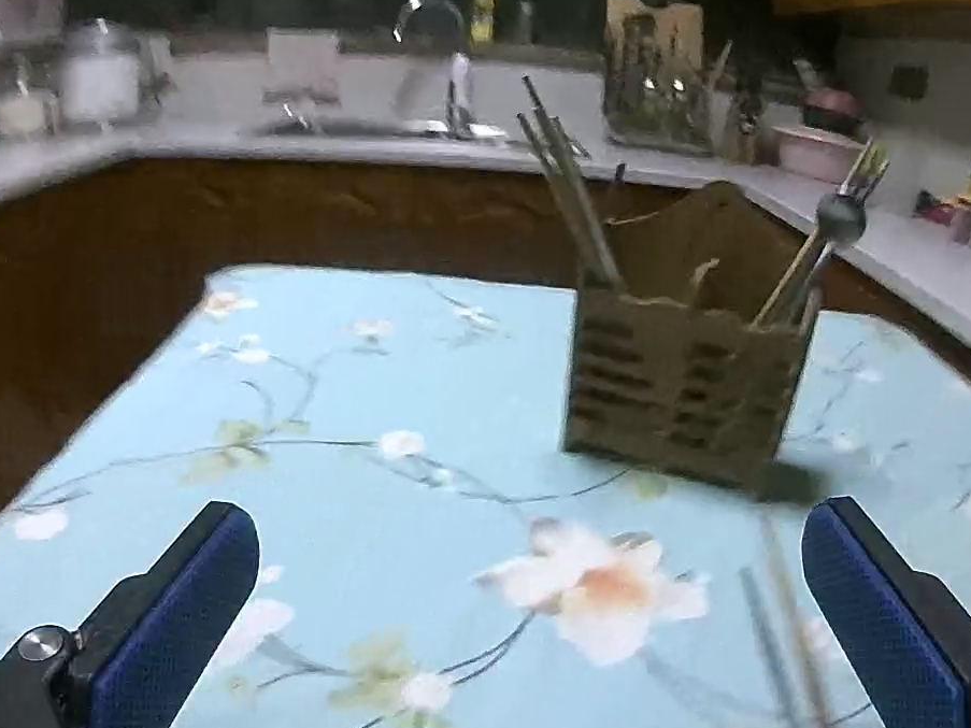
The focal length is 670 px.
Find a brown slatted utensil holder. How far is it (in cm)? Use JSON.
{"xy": [672, 382], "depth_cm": 40.2}
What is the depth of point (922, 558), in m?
0.34
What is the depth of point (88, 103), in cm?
148.1
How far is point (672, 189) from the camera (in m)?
1.43
